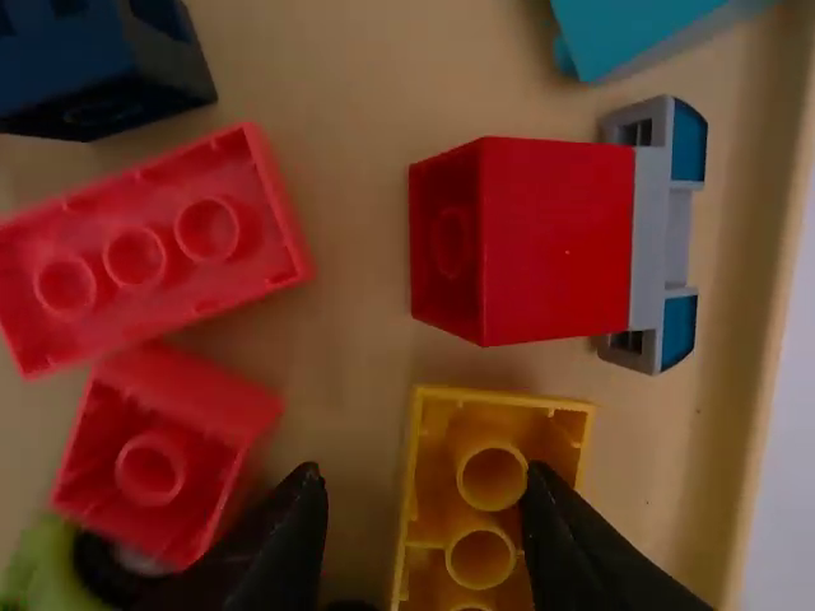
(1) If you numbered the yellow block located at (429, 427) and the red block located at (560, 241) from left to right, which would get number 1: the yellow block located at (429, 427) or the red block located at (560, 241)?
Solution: The yellow block
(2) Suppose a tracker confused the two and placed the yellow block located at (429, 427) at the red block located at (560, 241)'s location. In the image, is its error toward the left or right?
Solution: Right
